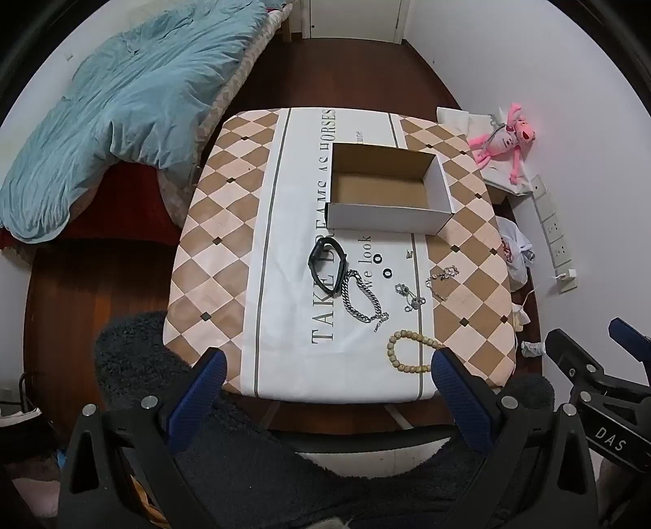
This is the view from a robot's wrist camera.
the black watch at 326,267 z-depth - 36.0 cm
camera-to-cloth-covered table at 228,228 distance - 37.6 cm
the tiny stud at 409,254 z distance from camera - 36.9 cm
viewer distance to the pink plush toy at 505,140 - 68.2 cm
